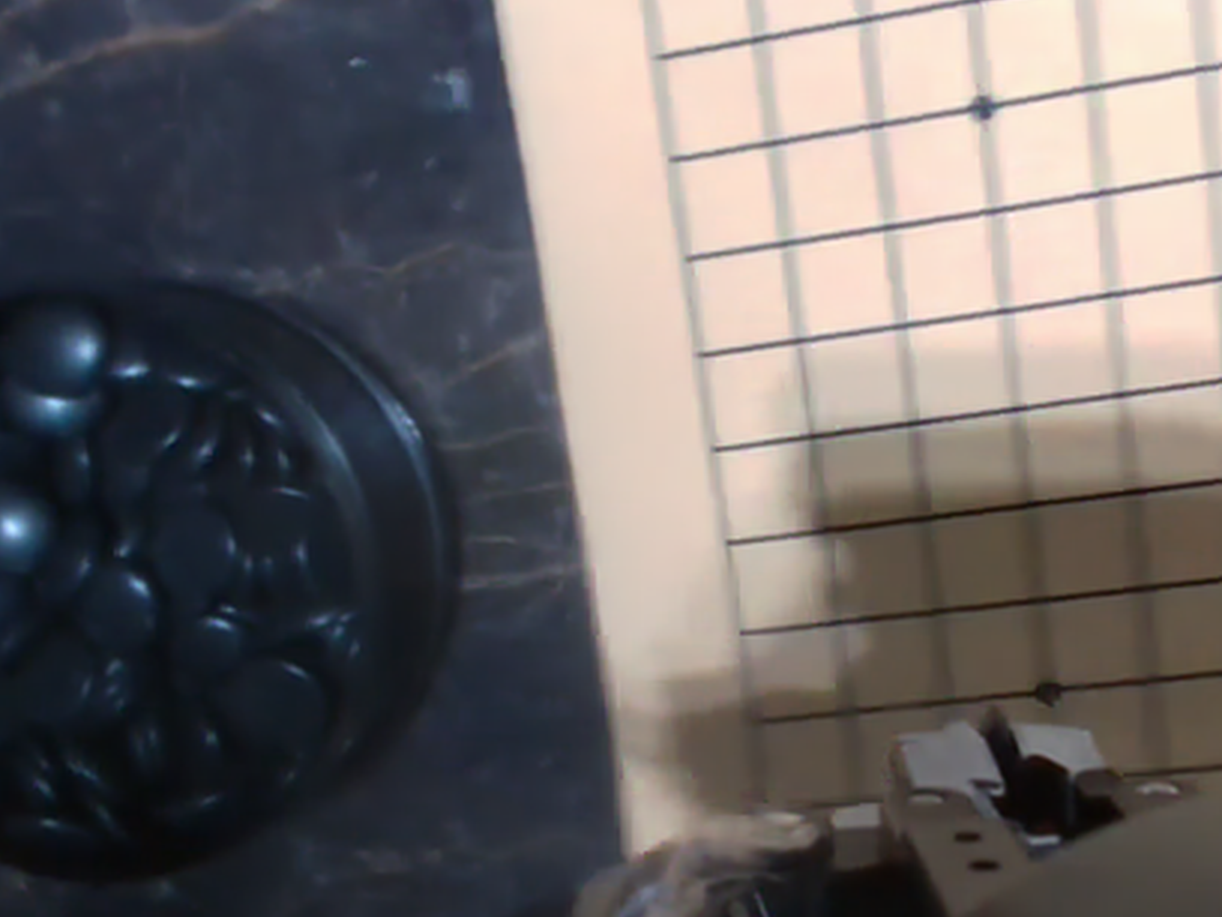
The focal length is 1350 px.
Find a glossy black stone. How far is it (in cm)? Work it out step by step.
Position in the image: (58, 337)
Opposite edges: (4, 349), (106, 349)
Apparent size = 106 - 4 = 102 px
Real size ≈ 2.1 cm
Depth = focal length * real size / apparent size = 1350 * 2.1 / 102 = 27.8 cm
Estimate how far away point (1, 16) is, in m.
0.323
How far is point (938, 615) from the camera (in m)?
0.321
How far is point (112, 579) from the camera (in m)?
0.294
